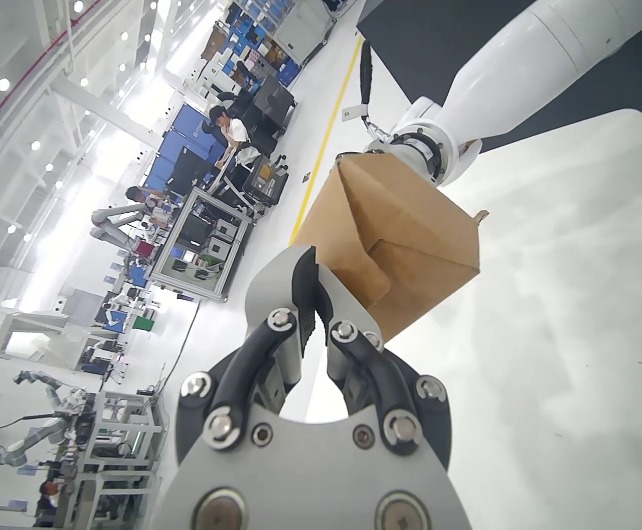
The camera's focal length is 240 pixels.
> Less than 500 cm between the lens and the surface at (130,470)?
Yes.
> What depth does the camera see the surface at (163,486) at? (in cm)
It's about 242.6 cm away.
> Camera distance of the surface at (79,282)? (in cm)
Its depth is about 631.5 cm.
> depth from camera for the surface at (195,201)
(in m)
The depth is 3.235 m.
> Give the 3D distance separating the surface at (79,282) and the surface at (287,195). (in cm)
I'd say 717.6 cm.
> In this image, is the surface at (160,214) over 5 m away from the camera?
No.
